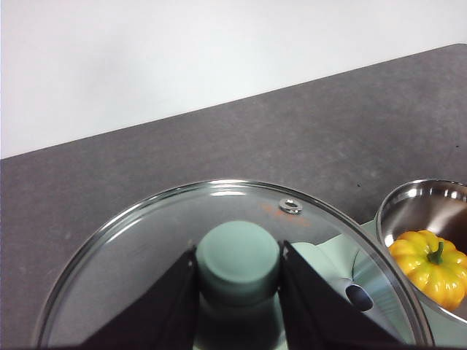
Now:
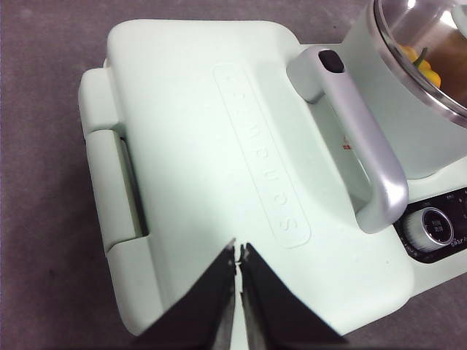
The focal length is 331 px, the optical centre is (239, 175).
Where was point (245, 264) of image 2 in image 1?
on the gripper
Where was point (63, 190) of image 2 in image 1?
out of view
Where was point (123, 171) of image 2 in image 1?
out of view
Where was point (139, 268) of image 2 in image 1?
out of view
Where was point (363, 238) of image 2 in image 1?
out of view
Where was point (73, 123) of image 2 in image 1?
out of view
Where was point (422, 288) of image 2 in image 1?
out of view
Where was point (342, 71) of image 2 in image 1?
[374, 305]
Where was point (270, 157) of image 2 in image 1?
out of view
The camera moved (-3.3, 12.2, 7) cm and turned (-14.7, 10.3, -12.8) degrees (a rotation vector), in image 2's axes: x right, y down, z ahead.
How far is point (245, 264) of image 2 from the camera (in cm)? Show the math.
Same point in image 1: it moves with the camera, so can't triangulate
Depth ≈ 10.2 cm
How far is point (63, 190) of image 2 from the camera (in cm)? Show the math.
Same point in image 1: out of view, so can't triangulate
Depth ≈ 27.1 cm
